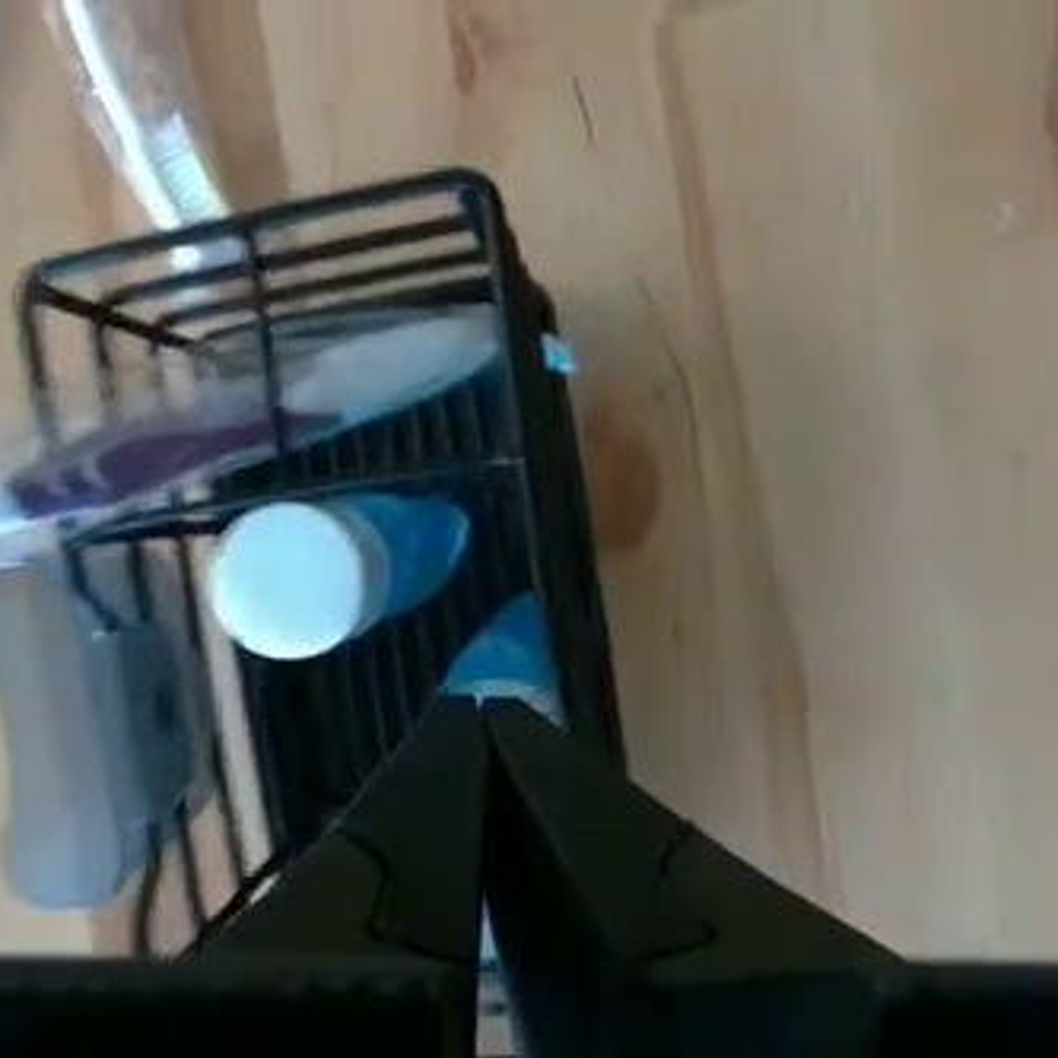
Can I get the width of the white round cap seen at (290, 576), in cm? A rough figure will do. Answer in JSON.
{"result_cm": 2}
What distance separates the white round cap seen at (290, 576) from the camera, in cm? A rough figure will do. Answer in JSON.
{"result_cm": 15}
